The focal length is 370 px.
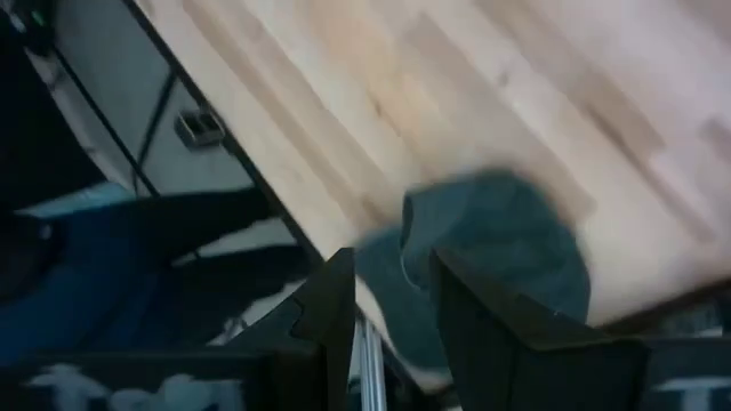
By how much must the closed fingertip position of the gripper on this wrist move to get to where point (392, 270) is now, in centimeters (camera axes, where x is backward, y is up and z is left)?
(-28.9, -5.0, -1.9)

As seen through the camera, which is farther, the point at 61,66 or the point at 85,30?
the point at 61,66

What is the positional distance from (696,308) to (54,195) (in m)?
2.97

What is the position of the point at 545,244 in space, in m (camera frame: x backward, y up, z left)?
(-0.307, -0.032, -0.150)

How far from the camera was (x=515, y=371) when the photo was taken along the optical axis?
6.1cm

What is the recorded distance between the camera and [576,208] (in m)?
0.29

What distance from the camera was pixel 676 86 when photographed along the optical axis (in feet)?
0.79

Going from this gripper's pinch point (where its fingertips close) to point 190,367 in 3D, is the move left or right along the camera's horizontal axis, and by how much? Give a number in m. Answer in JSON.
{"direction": "left", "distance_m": 0.027}

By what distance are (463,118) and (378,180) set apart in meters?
0.11

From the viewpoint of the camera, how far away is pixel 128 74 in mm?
2031

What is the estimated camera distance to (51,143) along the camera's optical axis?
2.43 m

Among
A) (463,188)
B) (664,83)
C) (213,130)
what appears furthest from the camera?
(213,130)

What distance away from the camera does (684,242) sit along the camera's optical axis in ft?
0.86

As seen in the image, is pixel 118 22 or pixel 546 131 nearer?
pixel 546 131

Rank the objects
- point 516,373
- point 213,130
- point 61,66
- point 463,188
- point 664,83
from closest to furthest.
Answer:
point 516,373 < point 664,83 < point 463,188 < point 213,130 < point 61,66

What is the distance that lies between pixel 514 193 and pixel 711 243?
0.435 ft

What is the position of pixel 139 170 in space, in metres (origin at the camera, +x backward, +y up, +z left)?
(-2.244, 0.213, 1.361)

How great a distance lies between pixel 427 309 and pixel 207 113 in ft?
1.21

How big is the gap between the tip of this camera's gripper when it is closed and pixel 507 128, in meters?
0.24

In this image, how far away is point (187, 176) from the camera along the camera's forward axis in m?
1.98

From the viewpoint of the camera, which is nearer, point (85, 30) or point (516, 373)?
point (516, 373)

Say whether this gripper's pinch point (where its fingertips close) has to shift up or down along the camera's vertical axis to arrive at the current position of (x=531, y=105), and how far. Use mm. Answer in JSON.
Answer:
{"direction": "up", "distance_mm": 97}

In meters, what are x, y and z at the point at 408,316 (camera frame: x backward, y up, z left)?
(-0.404, -0.120, -0.048)

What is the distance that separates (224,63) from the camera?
18.16 inches

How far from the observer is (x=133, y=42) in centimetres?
192.6

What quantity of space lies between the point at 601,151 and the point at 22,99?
3360mm

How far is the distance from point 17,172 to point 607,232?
3.00 meters
